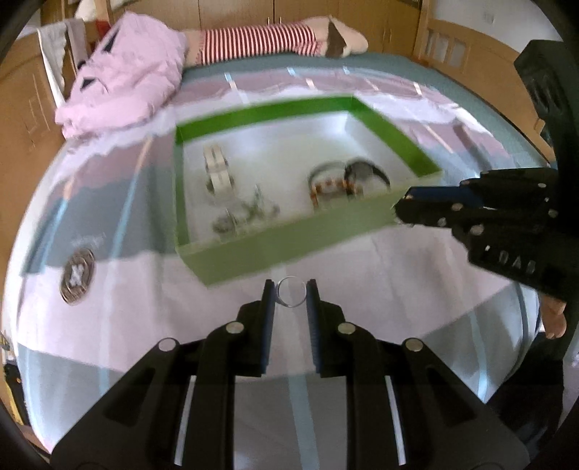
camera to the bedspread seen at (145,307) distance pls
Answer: 173mm
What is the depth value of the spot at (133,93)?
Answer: 348mm
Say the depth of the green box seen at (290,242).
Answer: 179mm
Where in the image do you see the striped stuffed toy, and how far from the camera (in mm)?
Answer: (261,42), 666mm
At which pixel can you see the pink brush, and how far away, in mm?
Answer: Pink brush not found
